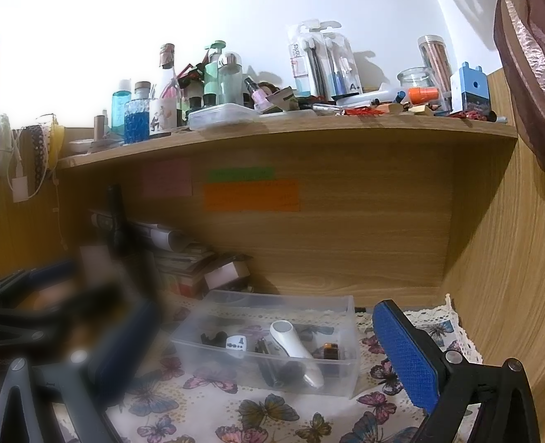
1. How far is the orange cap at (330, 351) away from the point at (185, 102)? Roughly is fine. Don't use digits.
Four hundred seventy-one millimetres
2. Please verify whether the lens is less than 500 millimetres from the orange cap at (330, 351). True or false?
True
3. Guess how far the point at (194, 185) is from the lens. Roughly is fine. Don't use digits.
Five hundred forty-three millimetres
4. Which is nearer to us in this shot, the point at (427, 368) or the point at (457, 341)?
The point at (427, 368)
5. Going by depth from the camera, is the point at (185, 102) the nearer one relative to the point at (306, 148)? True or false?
True
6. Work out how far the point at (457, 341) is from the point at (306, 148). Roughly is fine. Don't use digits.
Four hundred forty-seven millimetres
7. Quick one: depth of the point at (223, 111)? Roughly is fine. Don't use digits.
Two hundred fifty-three millimetres
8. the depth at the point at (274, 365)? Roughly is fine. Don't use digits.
Two hundred seventy-eight millimetres
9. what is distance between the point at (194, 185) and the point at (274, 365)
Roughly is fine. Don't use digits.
Four hundred ten millimetres
